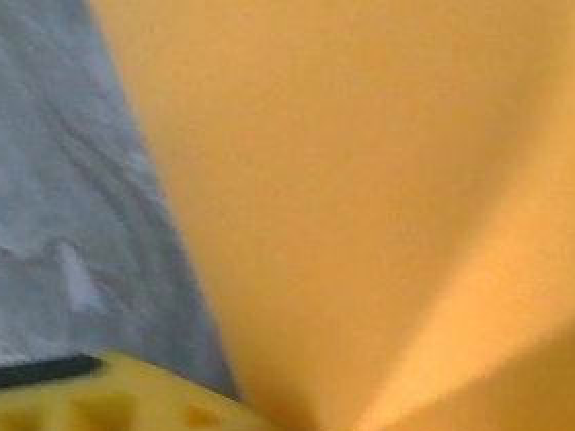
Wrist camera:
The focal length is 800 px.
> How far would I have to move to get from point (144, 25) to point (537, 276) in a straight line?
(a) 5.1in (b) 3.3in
(b) 3.3in
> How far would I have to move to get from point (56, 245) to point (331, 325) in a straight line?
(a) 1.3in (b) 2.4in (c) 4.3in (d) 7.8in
(c) 4.3in
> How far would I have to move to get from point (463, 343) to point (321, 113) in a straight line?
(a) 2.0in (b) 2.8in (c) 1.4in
(c) 1.4in
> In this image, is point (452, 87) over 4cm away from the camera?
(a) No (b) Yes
(b) Yes
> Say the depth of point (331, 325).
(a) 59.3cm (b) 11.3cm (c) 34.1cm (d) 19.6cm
(b) 11.3cm
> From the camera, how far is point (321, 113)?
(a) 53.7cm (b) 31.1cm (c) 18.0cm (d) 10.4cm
(d) 10.4cm
